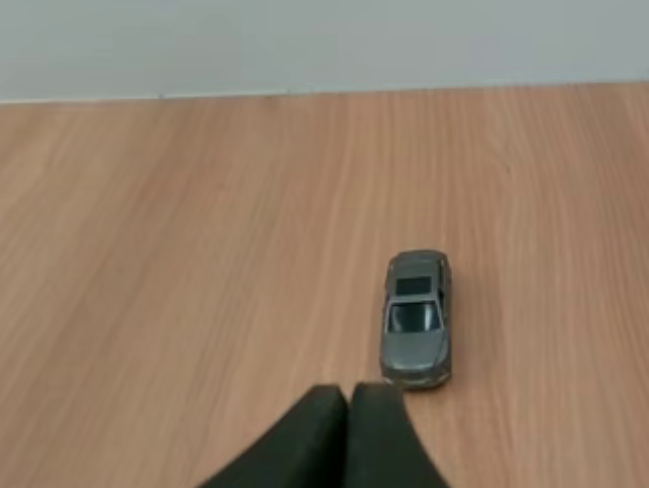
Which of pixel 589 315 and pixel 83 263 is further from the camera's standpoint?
pixel 83 263

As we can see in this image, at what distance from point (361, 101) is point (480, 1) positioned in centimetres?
9.2

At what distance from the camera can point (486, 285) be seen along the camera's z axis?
32.8 centimetres

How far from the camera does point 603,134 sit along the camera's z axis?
16.15 inches

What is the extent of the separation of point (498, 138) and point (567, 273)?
11.7 cm

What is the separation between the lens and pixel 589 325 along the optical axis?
301 mm

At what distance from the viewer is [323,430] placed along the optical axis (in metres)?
0.100

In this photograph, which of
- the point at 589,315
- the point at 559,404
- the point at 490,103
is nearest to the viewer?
the point at 559,404

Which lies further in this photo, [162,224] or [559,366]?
[162,224]

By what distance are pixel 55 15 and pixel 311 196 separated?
0.671 feet

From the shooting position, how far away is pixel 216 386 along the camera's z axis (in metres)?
0.304

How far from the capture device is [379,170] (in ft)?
1.341

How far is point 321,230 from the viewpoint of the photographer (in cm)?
37.3

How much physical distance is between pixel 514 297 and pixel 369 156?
13.4 cm

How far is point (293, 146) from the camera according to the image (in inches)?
17.25

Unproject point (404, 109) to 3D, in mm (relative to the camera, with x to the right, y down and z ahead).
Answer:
(47, -79, 456)

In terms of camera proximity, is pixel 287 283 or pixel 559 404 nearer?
pixel 559 404

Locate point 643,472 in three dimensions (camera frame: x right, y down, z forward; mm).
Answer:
(104, 75, 246)

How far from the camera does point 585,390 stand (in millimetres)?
277

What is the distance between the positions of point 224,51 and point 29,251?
0.168 metres

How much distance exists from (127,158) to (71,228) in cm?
6.4

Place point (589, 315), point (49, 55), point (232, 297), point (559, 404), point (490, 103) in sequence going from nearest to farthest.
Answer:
point (559, 404)
point (589, 315)
point (232, 297)
point (490, 103)
point (49, 55)

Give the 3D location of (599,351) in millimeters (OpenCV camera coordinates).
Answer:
(105, 41, 289)
